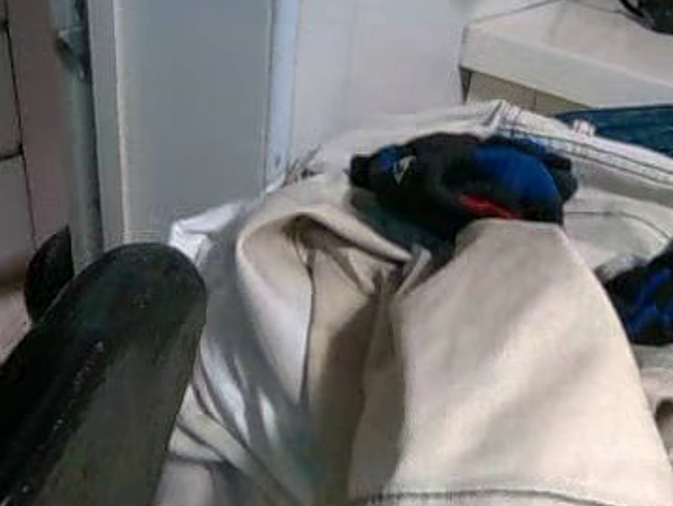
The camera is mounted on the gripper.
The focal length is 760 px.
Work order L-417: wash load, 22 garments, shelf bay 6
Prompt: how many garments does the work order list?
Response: 22 garments

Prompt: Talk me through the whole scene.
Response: Rumpled cream fabric that looks like trousers fills most of the view, with bunched black and blue cloth lying on it. A black gripper finger comes in at the lower left. Behind are pale upright panels, a white ledge and some tiling.

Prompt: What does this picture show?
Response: A pile of laundry with cream trousers and dark blue and black items, seen past a black gripper finger in front of pale panels and a white ledge.

Prompt: Calculate the distance from the cream trouser leg @ x=508, y=383 to pixel x=119, y=177. Use inches. Leave out the unit.
Response: 16.0

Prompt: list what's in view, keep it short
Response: cream trousers, black and blue cloth, blue fabric, pale panels, white ledge, tiles, black gripper finger

